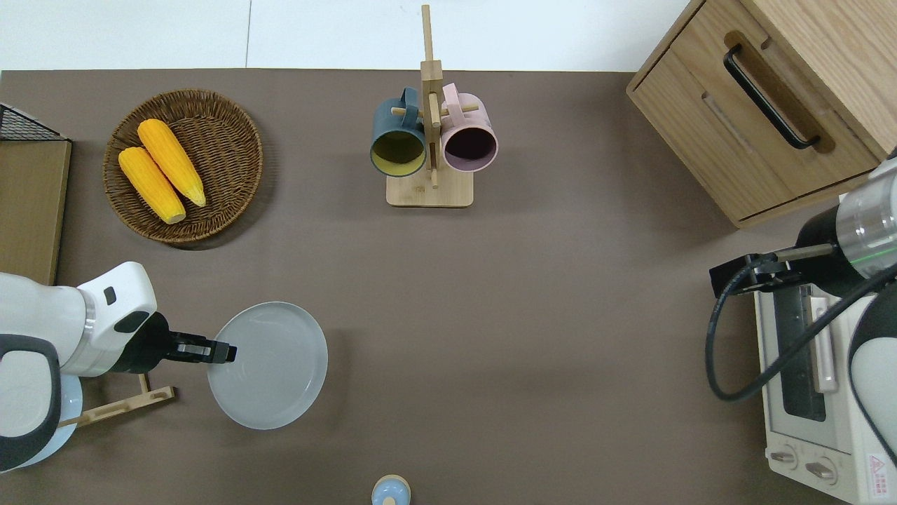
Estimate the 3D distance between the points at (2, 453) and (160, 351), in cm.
17.9
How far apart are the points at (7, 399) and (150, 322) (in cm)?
16.4
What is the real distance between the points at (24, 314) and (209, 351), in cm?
18.9
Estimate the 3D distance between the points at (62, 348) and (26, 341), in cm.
4.4
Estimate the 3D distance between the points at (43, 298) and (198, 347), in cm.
16.9
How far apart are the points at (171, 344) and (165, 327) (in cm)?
2.1
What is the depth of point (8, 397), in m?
0.388
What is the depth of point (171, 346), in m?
0.563
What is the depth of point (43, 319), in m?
0.441
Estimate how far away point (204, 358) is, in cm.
57.9
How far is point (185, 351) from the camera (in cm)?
57.9
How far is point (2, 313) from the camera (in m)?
0.410
